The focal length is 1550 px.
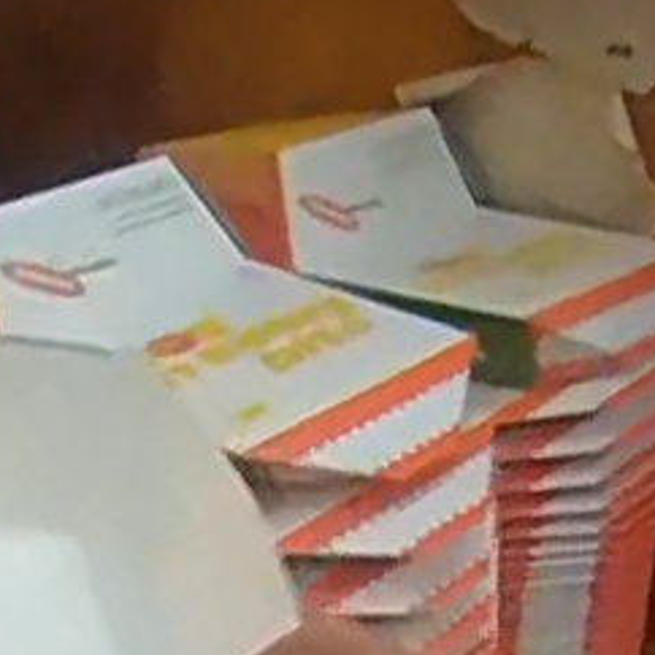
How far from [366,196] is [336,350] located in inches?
6.10

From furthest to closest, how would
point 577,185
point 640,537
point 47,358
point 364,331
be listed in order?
point 577,185, point 640,537, point 364,331, point 47,358

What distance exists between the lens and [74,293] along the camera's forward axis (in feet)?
1.75

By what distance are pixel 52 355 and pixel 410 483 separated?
4.54 inches

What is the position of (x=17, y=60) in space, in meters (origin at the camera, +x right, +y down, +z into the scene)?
(-0.173, -0.149, 0.870)

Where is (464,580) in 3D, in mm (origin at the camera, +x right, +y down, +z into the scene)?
(42, 78, 479)

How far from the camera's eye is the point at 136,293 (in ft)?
1.81

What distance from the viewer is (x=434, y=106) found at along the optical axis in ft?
2.22

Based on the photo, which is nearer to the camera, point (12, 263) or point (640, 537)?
point (12, 263)

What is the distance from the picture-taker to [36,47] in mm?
854

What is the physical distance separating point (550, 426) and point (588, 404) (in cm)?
1.5

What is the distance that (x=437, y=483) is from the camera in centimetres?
47.2

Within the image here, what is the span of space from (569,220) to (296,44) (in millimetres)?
179

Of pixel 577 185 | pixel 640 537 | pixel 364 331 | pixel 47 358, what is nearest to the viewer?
pixel 47 358

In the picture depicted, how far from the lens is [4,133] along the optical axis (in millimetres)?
918

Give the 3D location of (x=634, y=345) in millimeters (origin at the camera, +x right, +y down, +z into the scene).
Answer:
(114, 7, 569)

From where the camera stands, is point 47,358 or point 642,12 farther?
point 642,12

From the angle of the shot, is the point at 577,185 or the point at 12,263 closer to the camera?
the point at 12,263

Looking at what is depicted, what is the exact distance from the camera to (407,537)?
46.1 cm

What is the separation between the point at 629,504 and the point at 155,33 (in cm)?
37.8

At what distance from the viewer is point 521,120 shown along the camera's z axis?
2.112ft

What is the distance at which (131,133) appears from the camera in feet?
2.81

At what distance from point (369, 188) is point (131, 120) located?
245 millimetres
